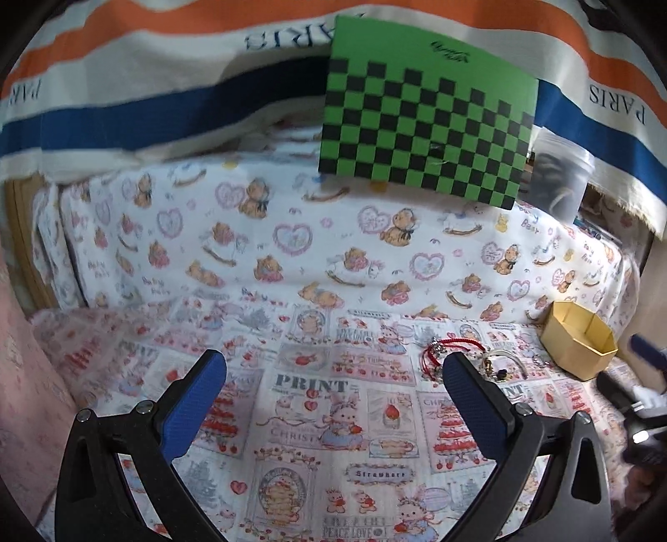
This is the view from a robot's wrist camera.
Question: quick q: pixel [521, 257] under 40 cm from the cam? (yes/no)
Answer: yes

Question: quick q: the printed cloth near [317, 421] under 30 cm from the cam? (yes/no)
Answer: yes

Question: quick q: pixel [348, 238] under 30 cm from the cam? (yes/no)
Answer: yes

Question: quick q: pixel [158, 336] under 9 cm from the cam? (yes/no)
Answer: no

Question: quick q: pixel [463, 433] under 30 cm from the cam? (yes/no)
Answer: yes

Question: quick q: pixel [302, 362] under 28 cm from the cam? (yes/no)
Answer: yes

